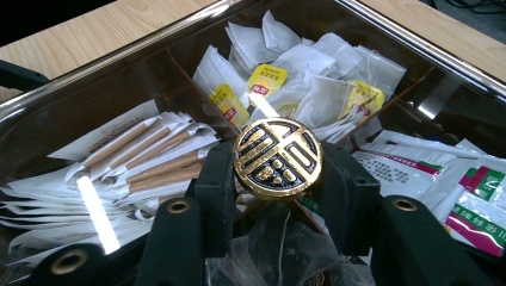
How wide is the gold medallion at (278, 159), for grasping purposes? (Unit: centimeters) approximately 2.9 centimeters
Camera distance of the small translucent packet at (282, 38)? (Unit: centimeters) approximately 20.3 centimeters
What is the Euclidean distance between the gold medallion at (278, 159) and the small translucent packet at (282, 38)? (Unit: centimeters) approximately 14.6 centimeters
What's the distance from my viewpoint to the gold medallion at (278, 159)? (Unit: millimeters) approximately 87 millimeters
